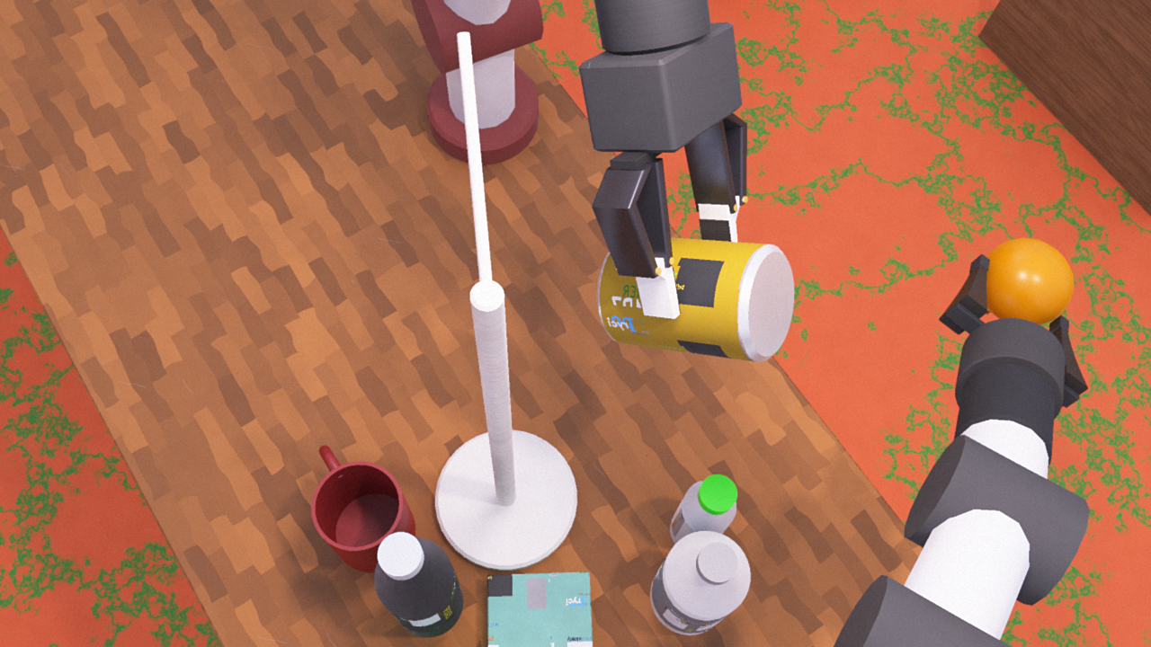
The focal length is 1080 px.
Prompt: The bottle at [700, 582] or the spot at [508, 75]: which one is farther away from the camera? Answer in a sentence.
Response: Depth comparison of the bottle at [700, 582] and the spot at [508, 75]: the farther is the spot at [508, 75].

Prompt: how far away is the can at [712, 298] from the camera in this shot
Answer in cm. Roughly is fine. Tell me briefly.
Response: The scene depth at the can at [712, 298] is 66 cm.

Prompt: Distance of the spot at [366, 484] from the lens, in cm? Roughly is fine. Answer in a sentence.
Response: From where the picture was taken, the spot at [366, 484] is about 95 cm away.

Prompt: Roughly how far is the can at [712, 298] from the bottle at [700, 582] in the actual scene, in cm? Roughly is fine. Answer in a sentence.
Response: The 3D distance between the can at [712, 298] and the bottle at [700, 582] comes to 27 cm.

Prompt: What distance separates the spot at [508, 75] from the spot at [379, 482], in cm? Roughly is fine. Answer in a sentence.
Response: The spot at [508, 75] and the spot at [379, 482] are 41 cm apart.

Prompt: distance the spot at [763, 99] and the spot at [683, 527]
Answer in cm. Roughly is fine. Answer in a sentence.
Response: The spot at [763, 99] and the spot at [683, 527] sit about 127 cm from each other.

Prompt: In terms of depth, which comes first from the camera: the spot at [432, 92] or the spot at [379, 482]? Answer in a sentence.
Response: Of the spot at [432, 92] and the spot at [379, 482], the one in front from the camera's view is the spot at [379, 482].

